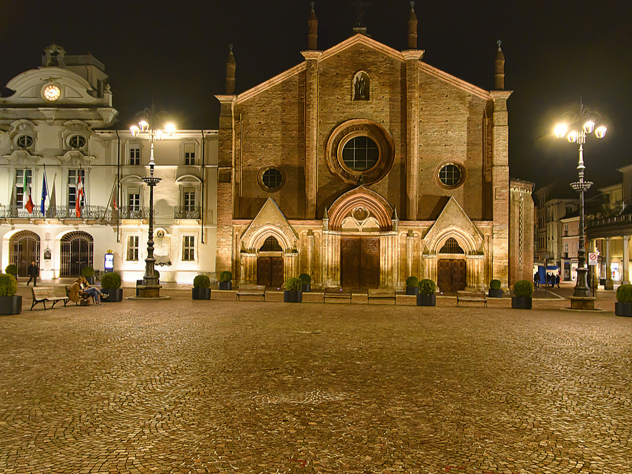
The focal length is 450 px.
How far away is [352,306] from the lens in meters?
20.3

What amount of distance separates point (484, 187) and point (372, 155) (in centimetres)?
750

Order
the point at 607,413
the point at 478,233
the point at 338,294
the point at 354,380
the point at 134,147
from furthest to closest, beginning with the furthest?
the point at 134,147 → the point at 478,233 → the point at 338,294 → the point at 354,380 → the point at 607,413

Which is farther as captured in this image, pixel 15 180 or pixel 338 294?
pixel 15 180

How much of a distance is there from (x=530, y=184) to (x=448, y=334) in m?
23.2

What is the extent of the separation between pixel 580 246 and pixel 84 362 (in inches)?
789

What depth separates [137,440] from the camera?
5.35m

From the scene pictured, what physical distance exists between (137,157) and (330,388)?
32831mm

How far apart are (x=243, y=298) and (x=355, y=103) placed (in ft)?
48.6

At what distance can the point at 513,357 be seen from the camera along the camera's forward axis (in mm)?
9575

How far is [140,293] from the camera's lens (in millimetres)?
22034

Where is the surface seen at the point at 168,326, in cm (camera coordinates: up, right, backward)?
(-265, -433, -1346)

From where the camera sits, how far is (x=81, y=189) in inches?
1353

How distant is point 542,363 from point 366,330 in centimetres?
513

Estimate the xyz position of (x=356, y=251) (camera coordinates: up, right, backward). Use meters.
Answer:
(-0.96, 2.70, -29.55)

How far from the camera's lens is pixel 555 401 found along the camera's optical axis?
6700mm

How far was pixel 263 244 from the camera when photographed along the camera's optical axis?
29742mm

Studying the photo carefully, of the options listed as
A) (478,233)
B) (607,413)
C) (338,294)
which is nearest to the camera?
(607,413)

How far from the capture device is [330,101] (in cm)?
2977

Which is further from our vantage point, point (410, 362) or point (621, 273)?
point (621, 273)

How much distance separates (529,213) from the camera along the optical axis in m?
31.4

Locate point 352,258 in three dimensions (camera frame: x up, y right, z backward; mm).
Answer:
(-1415, 2412, -29576)
